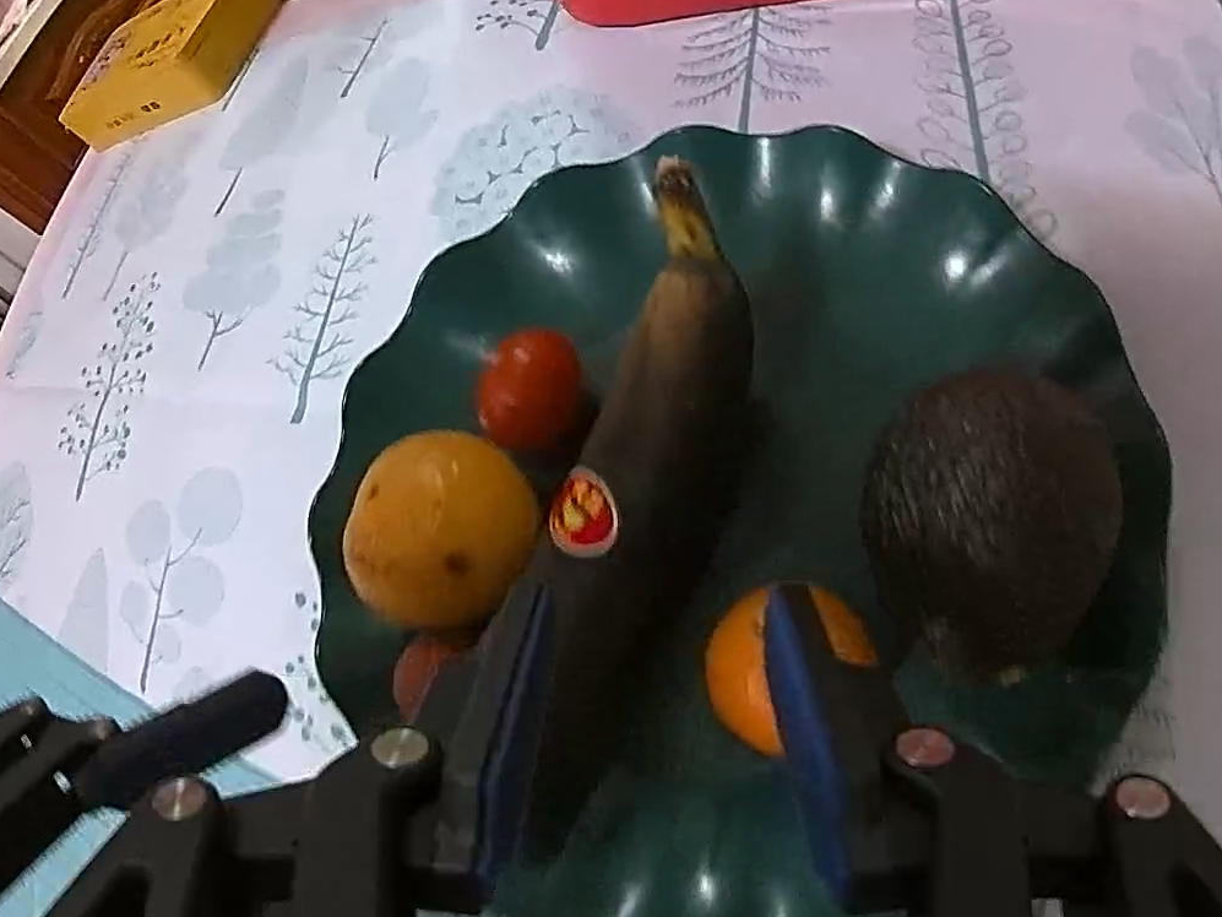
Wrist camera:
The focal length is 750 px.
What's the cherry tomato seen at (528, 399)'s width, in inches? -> About 1.2 in.
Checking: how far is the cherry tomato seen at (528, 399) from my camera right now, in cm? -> Its depth is about 20.6 cm.
